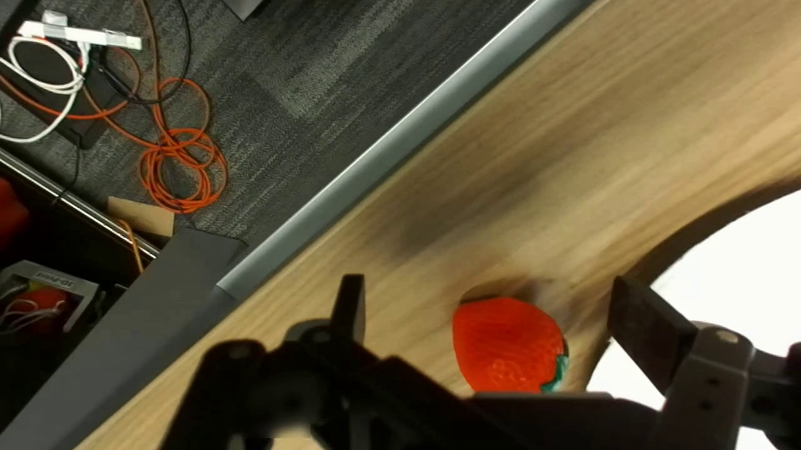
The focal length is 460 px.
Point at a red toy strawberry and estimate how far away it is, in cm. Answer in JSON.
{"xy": [506, 344], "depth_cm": 18.2}
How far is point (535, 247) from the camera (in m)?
0.200
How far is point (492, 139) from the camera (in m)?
0.179
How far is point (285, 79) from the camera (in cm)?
117.1
